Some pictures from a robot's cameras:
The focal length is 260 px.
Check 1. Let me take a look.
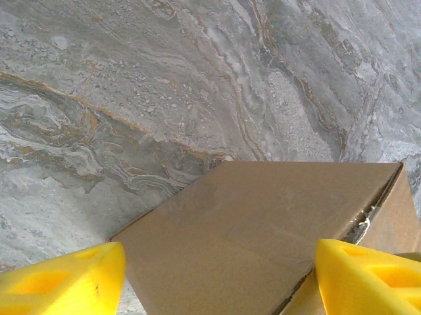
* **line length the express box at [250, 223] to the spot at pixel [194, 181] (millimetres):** 123
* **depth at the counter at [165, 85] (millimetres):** 235
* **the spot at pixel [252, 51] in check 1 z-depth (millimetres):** 285
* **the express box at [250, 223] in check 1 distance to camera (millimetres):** 131
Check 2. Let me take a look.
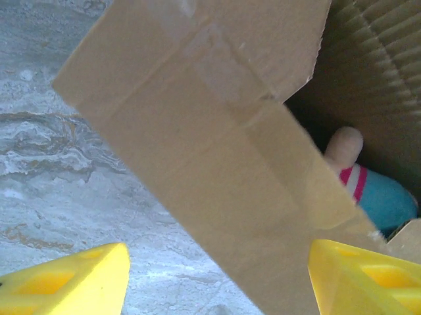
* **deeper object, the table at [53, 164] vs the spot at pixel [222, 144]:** table at [53, 164]
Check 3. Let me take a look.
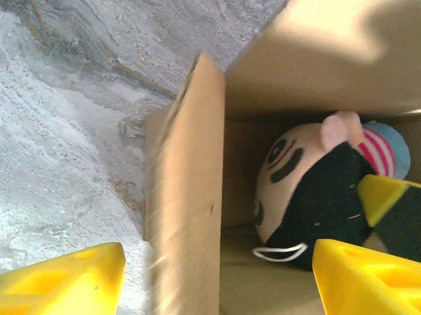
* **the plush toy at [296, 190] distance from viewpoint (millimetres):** 174
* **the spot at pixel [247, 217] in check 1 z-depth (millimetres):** 137
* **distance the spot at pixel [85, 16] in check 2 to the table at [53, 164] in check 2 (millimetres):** 150
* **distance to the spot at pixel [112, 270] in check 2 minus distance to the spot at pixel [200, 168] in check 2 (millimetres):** -30
